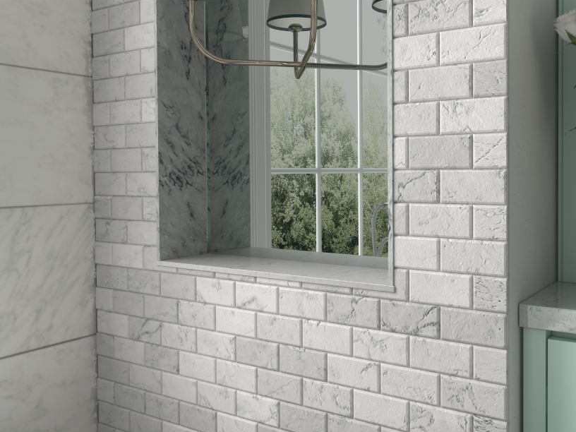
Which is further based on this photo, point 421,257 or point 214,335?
point 214,335

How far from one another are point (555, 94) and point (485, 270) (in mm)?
515

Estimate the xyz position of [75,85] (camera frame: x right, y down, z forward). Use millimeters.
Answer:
(-603, -372, 1787)

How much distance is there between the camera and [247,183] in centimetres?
174

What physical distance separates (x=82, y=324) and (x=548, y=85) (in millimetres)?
1401

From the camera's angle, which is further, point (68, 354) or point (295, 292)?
point (68, 354)

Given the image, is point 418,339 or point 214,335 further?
point 214,335

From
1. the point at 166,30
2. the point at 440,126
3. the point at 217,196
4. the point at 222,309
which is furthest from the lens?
the point at 217,196

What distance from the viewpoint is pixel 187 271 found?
1639 millimetres

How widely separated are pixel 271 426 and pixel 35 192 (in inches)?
34.4

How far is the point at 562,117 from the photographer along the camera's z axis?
4.58 feet

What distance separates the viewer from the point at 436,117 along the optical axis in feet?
3.94

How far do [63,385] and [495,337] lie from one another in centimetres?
122

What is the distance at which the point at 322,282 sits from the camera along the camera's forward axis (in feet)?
4.54

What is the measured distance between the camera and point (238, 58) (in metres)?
1.73

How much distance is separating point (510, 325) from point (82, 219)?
1.22m

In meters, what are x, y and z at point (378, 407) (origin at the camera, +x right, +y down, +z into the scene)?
(0.19, 0.40, 1.32)

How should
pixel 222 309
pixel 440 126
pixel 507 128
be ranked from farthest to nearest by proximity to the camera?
pixel 222 309
pixel 440 126
pixel 507 128

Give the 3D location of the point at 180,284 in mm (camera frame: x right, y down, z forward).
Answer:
(-280, 179, 1657)

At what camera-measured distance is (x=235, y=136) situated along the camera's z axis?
1.76 meters

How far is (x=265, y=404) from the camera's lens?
1506mm

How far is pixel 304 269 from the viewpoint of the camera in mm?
1514

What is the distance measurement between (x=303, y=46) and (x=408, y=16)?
0.43 metres
